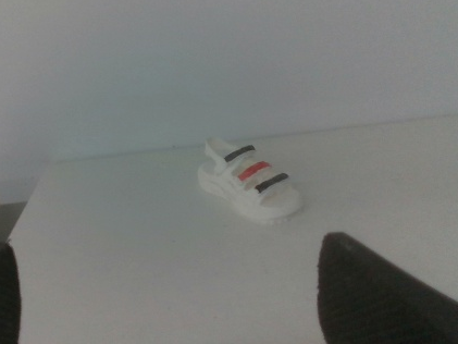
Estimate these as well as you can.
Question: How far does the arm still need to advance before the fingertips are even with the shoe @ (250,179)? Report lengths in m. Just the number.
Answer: 0.33

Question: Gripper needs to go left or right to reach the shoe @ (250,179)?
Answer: right

